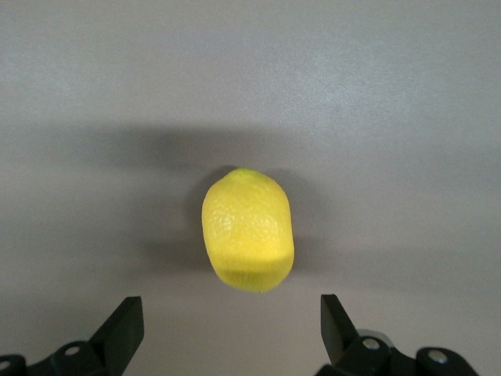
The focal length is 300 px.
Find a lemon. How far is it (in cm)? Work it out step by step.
Pixel: (246, 211)
Opposite edges: (241, 167), (253, 290)
Size in pixels = √((253 - 241)² + (290 - 167)²) = 124 px
Actual size ≈ 7.9 cm
Depth = focal length × actual size / size in pixels = 300 × 7.9 / 124 = 19.1 cm
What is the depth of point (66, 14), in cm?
20.3
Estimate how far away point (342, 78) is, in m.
0.203
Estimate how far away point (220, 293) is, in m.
0.246
